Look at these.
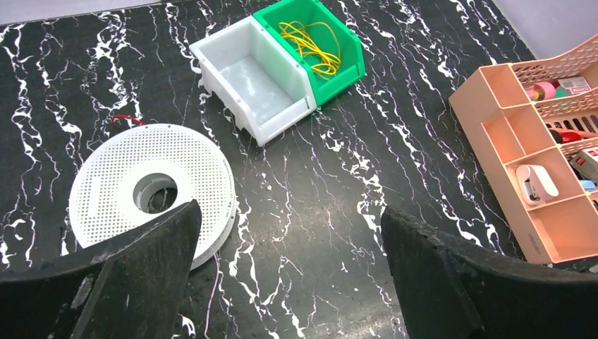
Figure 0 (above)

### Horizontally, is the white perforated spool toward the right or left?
left

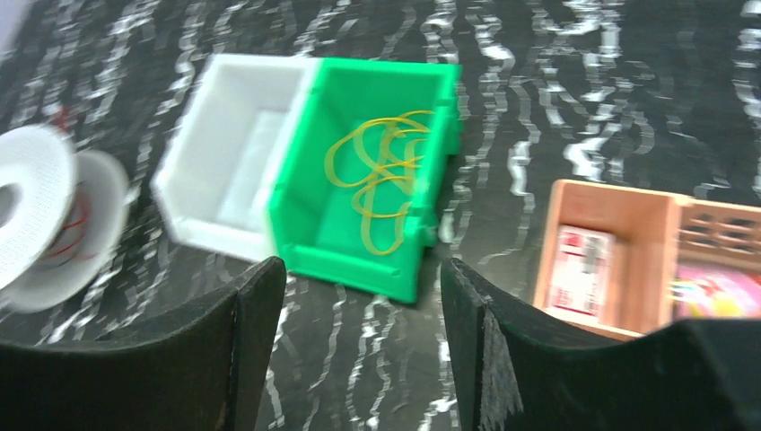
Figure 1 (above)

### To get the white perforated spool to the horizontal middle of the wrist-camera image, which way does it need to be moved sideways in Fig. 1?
right

